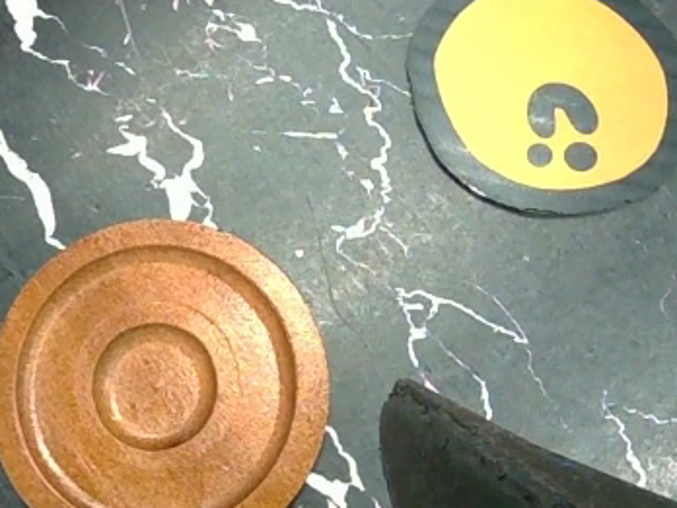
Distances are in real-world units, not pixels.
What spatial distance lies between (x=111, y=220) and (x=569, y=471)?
0.207 m

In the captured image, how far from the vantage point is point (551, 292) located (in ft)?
0.925

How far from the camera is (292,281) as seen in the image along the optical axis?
0.279 meters

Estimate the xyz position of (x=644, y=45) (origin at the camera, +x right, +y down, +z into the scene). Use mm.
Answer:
(95, -66, 301)

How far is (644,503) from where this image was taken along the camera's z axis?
0.324ft

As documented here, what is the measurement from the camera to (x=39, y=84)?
0.960 feet

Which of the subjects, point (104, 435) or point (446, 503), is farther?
point (104, 435)

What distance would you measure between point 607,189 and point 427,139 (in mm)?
57

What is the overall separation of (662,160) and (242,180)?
0.429ft

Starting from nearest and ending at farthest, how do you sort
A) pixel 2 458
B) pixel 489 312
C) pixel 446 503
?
pixel 446 503 < pixel 2 458 < pixel 489 312

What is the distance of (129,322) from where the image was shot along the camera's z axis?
266mm

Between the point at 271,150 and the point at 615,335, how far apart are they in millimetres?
121

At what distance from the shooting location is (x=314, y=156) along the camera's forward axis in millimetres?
289

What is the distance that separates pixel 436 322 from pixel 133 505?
11.1 cm

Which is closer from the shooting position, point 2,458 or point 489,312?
point 2,458

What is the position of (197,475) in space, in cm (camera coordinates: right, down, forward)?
(-4.3, 6.9, 25.6)

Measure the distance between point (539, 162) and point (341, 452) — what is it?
112mm

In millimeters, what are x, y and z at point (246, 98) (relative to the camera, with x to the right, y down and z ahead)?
(-32, -54, 294)

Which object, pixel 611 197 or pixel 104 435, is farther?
pixel 611 197

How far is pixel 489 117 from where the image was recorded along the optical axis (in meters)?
0.293

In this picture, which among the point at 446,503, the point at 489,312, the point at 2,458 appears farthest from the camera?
the point at 489,312

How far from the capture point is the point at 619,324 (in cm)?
28.0

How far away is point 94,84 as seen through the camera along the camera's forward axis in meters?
0.293
